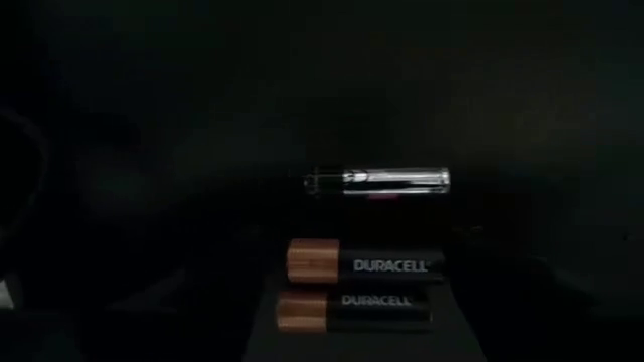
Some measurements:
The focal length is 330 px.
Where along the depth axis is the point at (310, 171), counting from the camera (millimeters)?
The point at (310, 171) sits about 108mm away.
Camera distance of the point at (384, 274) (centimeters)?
About 9.7cm from the camera.
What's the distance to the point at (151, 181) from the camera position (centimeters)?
The camera is 11.4cm from the point at (151, 181).
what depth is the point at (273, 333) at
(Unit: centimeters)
11.8cm, roughly.
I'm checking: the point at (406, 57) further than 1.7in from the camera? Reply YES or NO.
YES
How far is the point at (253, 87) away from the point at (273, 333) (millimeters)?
87mm
